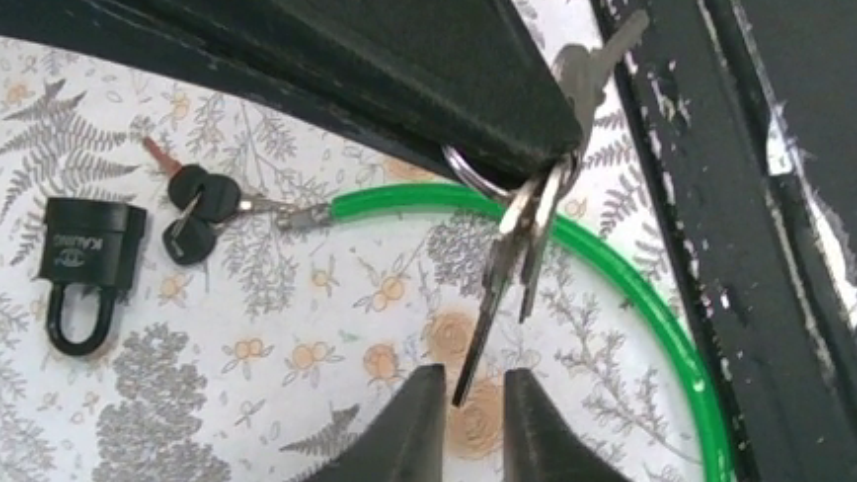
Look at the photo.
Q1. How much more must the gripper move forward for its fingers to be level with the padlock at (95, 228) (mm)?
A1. 240 mm

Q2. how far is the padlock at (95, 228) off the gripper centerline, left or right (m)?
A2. left by 0.215 m

